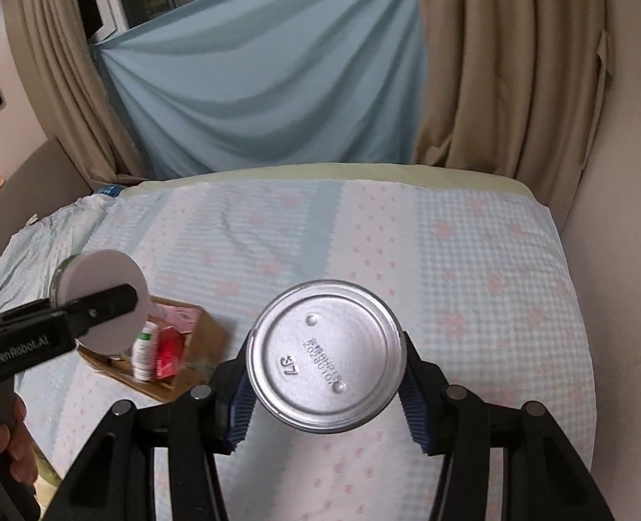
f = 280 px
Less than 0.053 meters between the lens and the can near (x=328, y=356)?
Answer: No
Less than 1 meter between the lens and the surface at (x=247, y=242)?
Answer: Yes
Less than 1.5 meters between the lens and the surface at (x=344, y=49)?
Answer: Yes
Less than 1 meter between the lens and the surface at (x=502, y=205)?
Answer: Yes
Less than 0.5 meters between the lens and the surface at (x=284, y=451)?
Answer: Yes
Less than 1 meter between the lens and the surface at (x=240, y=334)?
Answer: Yes
